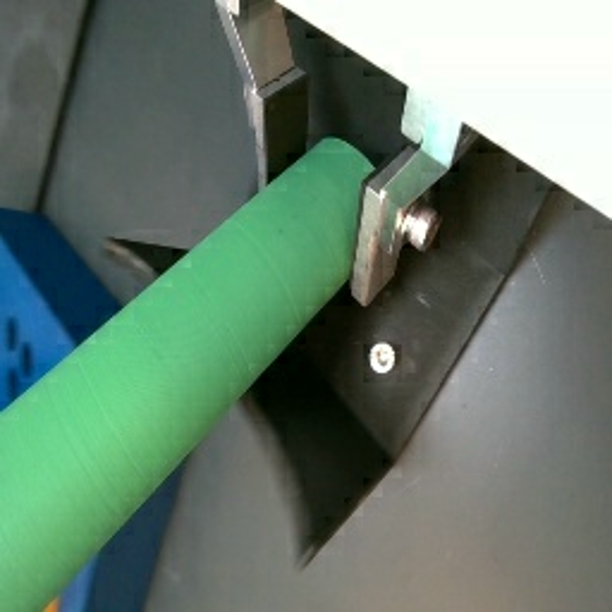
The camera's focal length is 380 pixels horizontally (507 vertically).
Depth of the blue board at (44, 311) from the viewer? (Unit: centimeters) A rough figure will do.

23 centimeters.

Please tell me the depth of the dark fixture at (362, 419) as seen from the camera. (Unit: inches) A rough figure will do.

6 inches.

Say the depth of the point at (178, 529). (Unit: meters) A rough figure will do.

0.24 meters.

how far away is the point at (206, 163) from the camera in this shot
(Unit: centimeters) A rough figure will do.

23 centimeters.

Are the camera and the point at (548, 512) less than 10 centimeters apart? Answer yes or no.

No.

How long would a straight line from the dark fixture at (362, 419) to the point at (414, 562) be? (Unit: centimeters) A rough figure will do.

5 centimeters.

